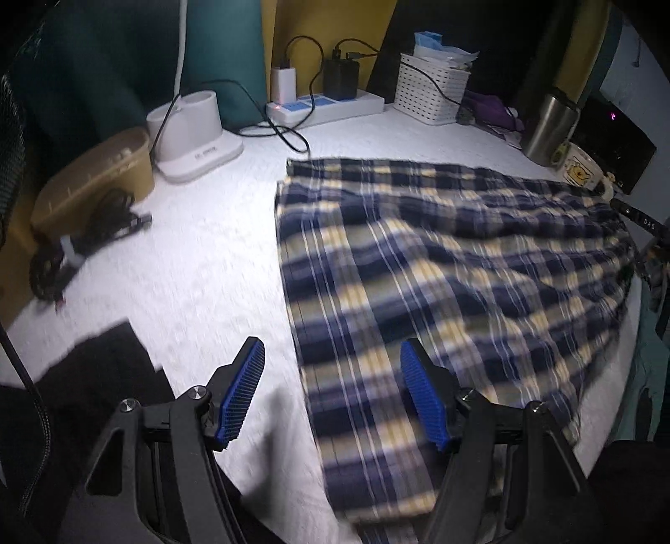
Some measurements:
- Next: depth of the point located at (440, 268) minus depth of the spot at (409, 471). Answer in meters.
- About 0.067 m.
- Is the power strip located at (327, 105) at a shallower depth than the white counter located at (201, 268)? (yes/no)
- No
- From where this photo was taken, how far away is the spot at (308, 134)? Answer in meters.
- Depth: 0.305 m.
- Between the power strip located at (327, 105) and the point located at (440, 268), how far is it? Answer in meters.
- I'd say 0.294 m.
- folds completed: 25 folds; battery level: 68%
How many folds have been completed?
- 25 folds
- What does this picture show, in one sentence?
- A gripper with two open fingers is over a white surface with a plaid cloth spread on it, and a power strip, a white basket, a metal mug and other items sit around the edges.
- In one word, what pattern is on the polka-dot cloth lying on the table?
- Plaid
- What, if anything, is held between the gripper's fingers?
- The gripper's fingers are open and hold nothing.
